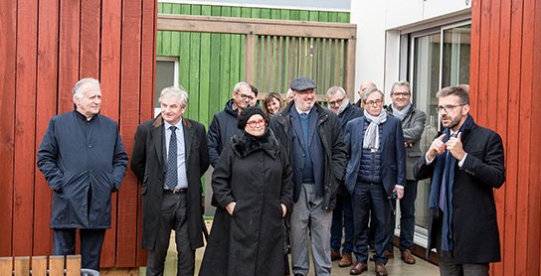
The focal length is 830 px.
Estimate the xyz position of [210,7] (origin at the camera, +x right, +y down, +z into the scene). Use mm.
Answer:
(-996, -2161, 13714)

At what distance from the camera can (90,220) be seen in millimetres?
6227

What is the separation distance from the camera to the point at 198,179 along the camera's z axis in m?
6.83

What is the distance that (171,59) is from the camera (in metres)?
13.7

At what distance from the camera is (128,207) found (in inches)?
280

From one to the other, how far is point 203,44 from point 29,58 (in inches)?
260

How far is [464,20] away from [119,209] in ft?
14.2

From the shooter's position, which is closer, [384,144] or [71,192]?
[71,192]

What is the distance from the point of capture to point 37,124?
690 cm

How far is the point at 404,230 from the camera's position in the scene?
8616 mm

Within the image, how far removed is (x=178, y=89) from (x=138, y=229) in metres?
1.29

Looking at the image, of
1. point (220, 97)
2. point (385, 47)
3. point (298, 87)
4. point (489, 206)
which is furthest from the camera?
point (220, 97)

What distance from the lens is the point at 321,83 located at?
1224cm

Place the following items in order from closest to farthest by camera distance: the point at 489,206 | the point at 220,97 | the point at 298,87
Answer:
the point at 489,206 → the point at 298,87 → the point at 220,97

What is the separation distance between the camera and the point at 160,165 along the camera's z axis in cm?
670

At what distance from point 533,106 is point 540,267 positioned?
123 centimetres

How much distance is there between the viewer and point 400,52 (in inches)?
417

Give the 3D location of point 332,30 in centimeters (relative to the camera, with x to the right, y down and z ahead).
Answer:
(88, -153, 1180)

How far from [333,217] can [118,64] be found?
3.02m

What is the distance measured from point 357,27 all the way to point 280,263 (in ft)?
19.0

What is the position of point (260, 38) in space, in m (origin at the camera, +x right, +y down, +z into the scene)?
(-0.15, -1.45, 12.02)

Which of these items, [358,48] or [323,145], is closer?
[323,145]
